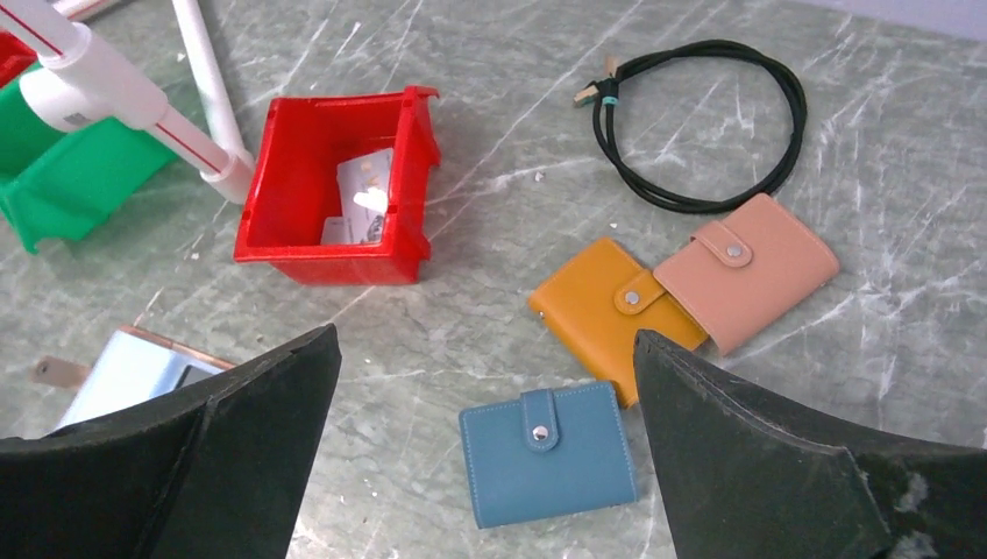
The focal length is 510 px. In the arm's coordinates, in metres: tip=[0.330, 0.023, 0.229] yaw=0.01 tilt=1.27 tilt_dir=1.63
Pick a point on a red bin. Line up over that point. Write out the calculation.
Red bin: at (324, 131)
Where the gripper would land: (542, 419)
Error right in the image ≈ -0.191 m
Error up in the image ≈ 0.256 m
Image right, in the arm's axes = (cos(yaw), sin(yaw)) = (cos(0.01), sin(0.01)) = (1.000, 0.010)
Image up, in the arm's axes = (-sin(yaw), cos(yaw)) = (-0.010, 1.000)
Move = error right · image right + error up · image up = -0.191 · (1.000, 0.010) + 0.256 · (-0.010, 1.000) = (-0.194, 0.254) m
New position = tip + move = (0.330, 0.023) + (-0.194, 0.254) = (0.136, 0.277) m
Length of the move = √((-0.194)² + 0.254²) = 0.320 m
Lined up to begin with (within 0.02 m)? 0.320 ≥ 0.02, so no
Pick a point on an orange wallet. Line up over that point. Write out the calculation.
Orange wallet: at (601, 299)
Where the gripper would land: (542, 419)
Error right in the image ≈ 0.043 m
Error up in the image ≈ 0.083 m
Image right, in the arm's axes = (cos(yaw), sin(yaw)) = (cos(0.01), sin(0.01)) = (1.000, 0.010)
Image up, in the arm's axes = (-sin(yaw), cos(yaw)) = (-0.010, 1.000)
Move = error right · image right + error up · image up = 0.043 · (1.000, 0.010) + 0.083 · (-0.010, 1.000) = (0.042, 0.083) m
New position = tip + move = (0.330, 0.023) + (0.042, 0.083) = (0.372, 0.106) m
Length of the move = √(0.042² + 0.083²) = 0.093 m
Lined up to begin with (within 0.02 m)? 0.093 ≥ 0.02, so no
